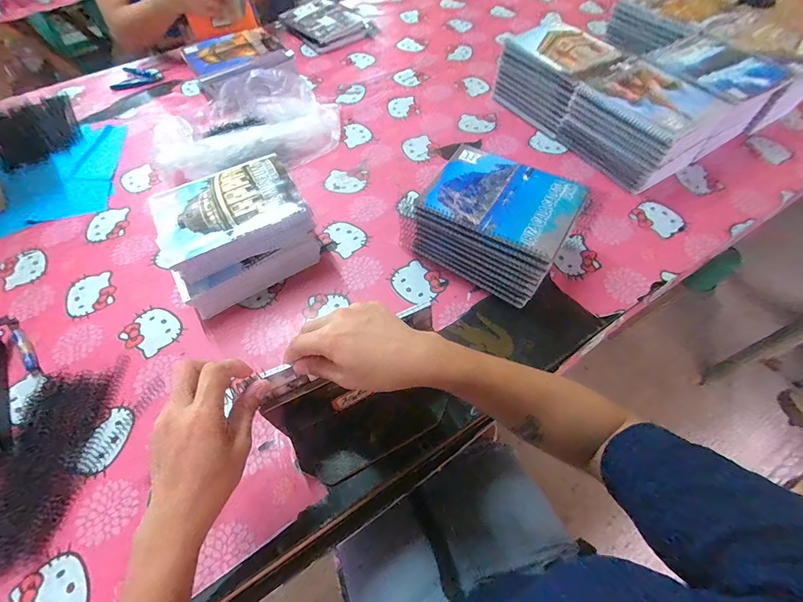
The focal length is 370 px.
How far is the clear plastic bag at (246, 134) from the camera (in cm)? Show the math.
Opposite edges: (152, 137), (338, 108)
Real size ≈ 37.1 cm
Apparent size = √((338 − 152)² + (137 − 108)²) = 188 px
Distance from the camera = focal length × real size / apparent size = 370 × 37.1 / 188 = 73.0 cm
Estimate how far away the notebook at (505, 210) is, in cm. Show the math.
Opposite edges: (440, 173), (571, 228)
Real size ≈ 19.9 cm
Apparent size = √((571 − 440)² + (228 − 173)²) = 142 px
Distance from the camera = focal length × real size / apparent size = 370 × 19.9 / 142 = 51.9 cm
